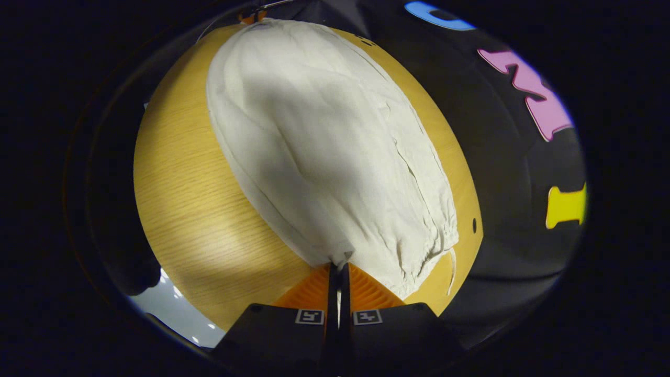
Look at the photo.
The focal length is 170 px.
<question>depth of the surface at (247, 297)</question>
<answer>0.089 m</answer>
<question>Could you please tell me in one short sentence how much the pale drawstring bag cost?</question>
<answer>I'm sorry, but the photo doesn't show how much the bag cost.</answer>
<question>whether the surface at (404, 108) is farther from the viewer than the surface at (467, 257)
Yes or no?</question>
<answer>no</answer>
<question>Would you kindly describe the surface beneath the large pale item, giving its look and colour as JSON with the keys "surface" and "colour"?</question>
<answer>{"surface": "wood-grain tabletop", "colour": "light brown"}</answer>
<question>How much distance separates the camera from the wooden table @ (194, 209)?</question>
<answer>0.087 m</answer>
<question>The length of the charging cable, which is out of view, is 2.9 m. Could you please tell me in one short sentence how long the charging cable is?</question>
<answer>The charging cable is 2.9 m long.</answer>
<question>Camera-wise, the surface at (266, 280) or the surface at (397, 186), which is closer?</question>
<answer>the surface at (266, 280)</answer>
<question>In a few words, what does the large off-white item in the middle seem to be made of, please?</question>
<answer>Woven fabric, perhaps cotton</answer>
